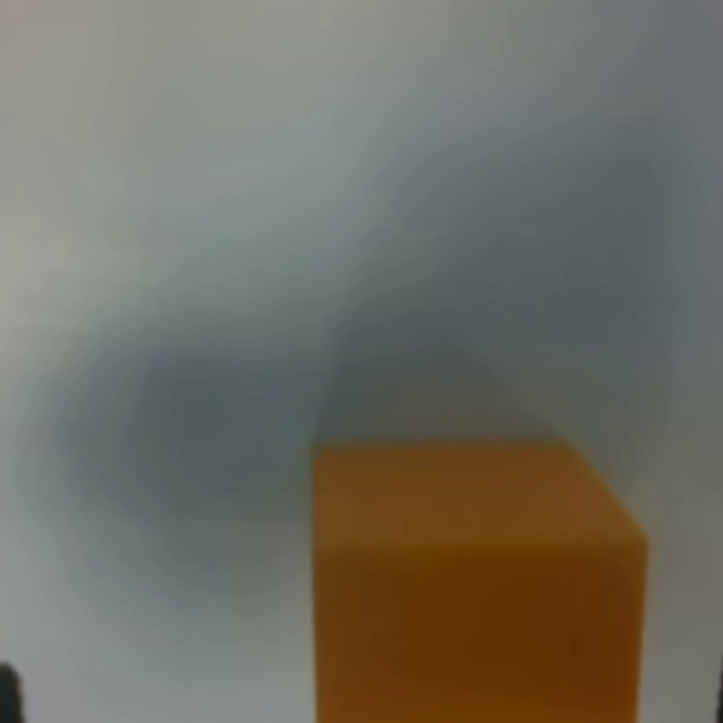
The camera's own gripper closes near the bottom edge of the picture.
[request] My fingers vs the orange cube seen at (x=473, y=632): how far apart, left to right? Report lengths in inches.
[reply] That's 0.6 inches right.
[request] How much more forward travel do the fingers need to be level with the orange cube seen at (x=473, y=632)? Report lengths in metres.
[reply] Something like 0.011 metres.
